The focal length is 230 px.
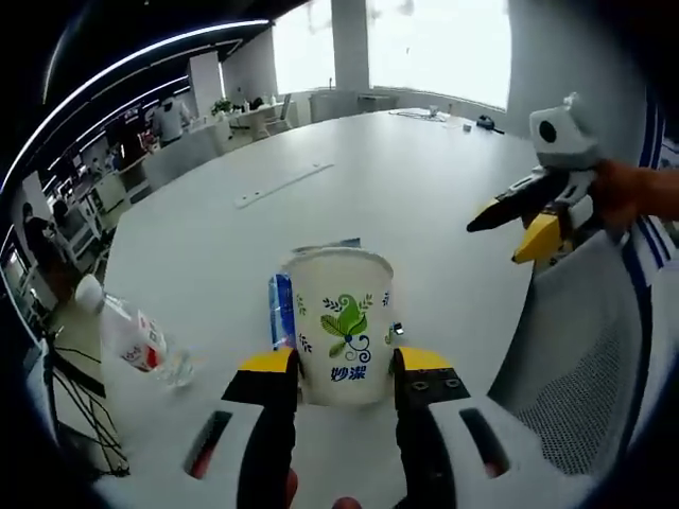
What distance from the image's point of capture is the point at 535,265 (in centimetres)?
30.4

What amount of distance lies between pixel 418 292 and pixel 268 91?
5430 mm

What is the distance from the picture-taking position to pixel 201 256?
36.7cm

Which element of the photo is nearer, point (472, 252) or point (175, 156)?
point (472, 252)

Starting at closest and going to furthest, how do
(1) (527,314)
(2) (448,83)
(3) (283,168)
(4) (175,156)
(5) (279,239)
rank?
1. (1) (527,314)
2. (5) (279,239)
3. (3) (283,168)
4. (4) (175,156)
5. (2) (448,83)

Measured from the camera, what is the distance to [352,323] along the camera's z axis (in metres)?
0.101

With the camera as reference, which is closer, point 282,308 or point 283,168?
point 282,308

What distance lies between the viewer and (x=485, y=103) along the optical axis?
5.414 ft

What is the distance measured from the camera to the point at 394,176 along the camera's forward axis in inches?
21.58

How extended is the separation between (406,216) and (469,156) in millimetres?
535

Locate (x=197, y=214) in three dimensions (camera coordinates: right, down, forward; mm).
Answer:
(-389, -100, 485)

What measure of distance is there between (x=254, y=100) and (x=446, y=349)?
13.780 feet

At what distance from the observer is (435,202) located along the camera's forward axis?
0.453 metres

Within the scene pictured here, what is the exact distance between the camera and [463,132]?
40.69 inches

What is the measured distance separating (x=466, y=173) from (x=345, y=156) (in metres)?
0.385

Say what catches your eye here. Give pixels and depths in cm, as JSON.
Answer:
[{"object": "paper cup", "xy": [342, 323], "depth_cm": 10.0}]

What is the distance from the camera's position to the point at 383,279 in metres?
0.119

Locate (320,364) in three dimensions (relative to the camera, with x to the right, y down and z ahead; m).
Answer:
(-0.012, 0.052, 0.095)
